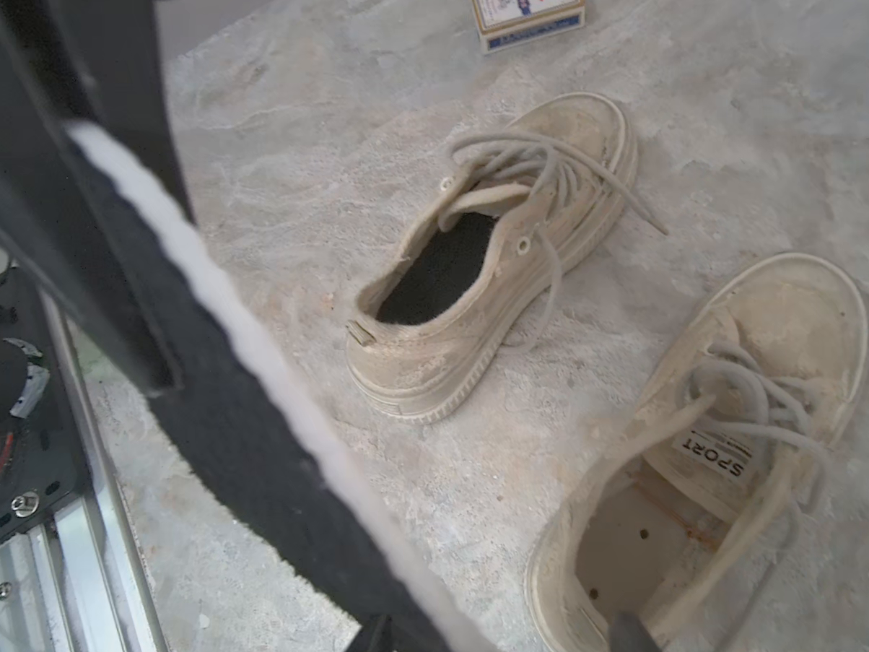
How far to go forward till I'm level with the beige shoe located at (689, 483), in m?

0.132 metres.

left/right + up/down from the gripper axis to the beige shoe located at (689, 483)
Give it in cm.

You'd move 9.5 centimetres right and 7.6 centimetres down.

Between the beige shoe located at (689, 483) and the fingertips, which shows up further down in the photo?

In the photo, the fingertips appear further down.

